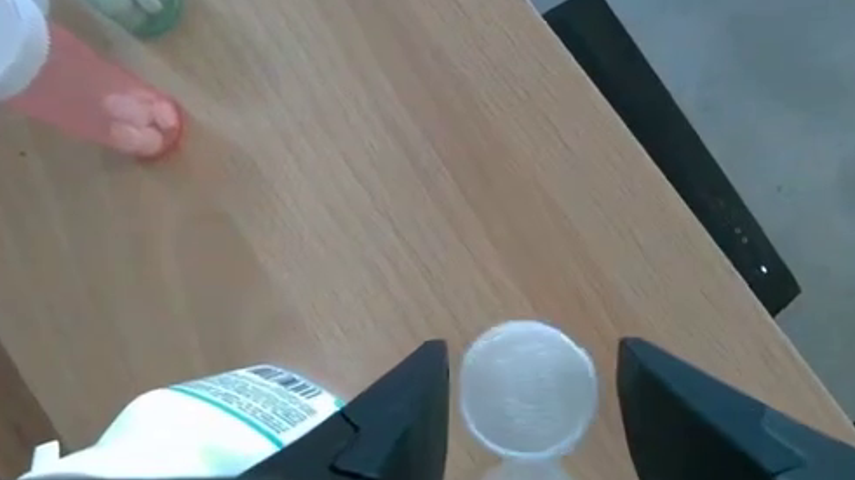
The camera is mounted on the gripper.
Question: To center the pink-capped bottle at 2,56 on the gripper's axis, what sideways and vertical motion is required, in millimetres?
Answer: 113 millimetres to the left; 56 millimetres up

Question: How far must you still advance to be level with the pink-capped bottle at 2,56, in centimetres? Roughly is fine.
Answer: 3 centimetres

